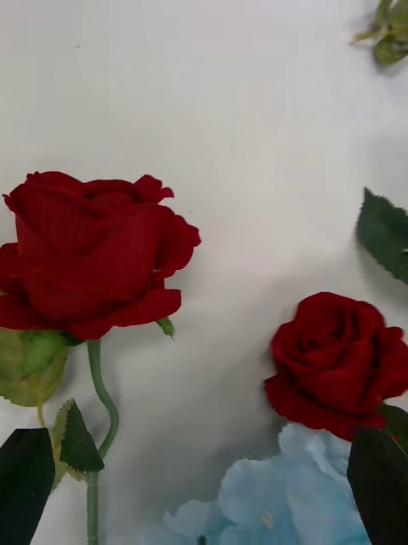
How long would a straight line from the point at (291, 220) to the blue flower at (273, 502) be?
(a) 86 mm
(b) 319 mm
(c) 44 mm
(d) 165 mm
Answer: (d)
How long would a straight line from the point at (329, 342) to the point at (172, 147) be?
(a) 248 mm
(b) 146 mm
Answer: (b)
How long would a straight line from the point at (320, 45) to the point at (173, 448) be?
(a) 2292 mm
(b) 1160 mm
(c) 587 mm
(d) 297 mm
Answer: (d)
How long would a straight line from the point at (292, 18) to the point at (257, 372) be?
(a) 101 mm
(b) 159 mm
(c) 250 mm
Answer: (c)
